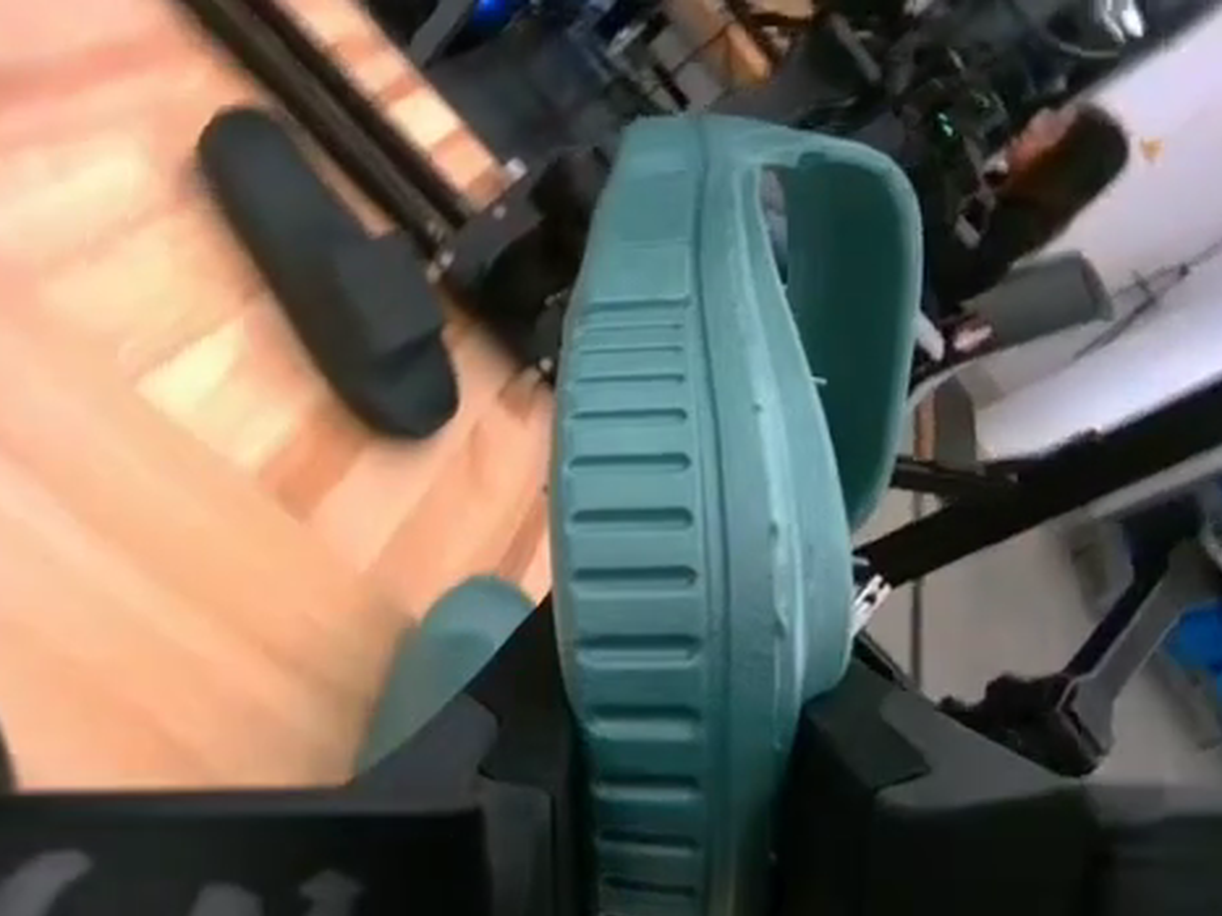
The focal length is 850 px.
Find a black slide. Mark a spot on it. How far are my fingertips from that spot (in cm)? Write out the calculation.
Where the fingertips would meet: pixel (662, 627), depth ≈ 11.0 cm
Black slide: pixel (349, 278), depth ≈ 51.8 cm
Forward = object depth - fingertip depth = 51.8 - 11.0 = 40.8 cm
Right of the fingertips ≈ -15.3 cm
Down from the fingertips ≈ -14.2 cm
Straight-line distance = sqrt(forward^2 + right^2 + down^2) = sqrt(40.8^2 + (-15.3)^2 + (-14.2)^2) = 45.8 cm
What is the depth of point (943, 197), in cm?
183.3
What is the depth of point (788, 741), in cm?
7.0
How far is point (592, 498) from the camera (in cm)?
7.7
